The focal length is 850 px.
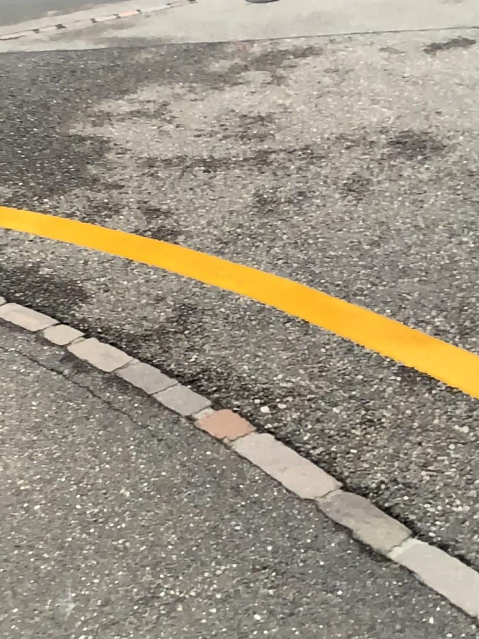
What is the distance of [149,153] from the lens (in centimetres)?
391

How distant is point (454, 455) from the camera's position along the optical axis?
2104 mm

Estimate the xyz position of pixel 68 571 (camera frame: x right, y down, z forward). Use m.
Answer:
(-0.36, 0.53, 1.84)

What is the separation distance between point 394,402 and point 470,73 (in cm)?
284

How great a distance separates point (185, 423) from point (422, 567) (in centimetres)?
71

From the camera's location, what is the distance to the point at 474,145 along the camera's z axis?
3677 millimetres

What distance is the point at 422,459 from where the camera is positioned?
2.10 meters

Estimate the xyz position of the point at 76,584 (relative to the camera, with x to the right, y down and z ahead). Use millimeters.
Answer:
(-342, 551, 1815)

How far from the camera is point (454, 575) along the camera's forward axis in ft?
5.86

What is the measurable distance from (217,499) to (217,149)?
7.34 feet

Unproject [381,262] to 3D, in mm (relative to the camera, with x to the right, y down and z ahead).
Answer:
(478, -194, 2883)

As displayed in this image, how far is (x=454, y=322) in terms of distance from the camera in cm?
255

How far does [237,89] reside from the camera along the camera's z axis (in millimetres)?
4604

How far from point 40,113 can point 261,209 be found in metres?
1.82

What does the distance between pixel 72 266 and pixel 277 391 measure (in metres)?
1.05

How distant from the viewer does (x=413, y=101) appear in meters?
4.22

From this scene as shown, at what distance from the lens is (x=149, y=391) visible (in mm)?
2378

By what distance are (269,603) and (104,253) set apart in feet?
5.45
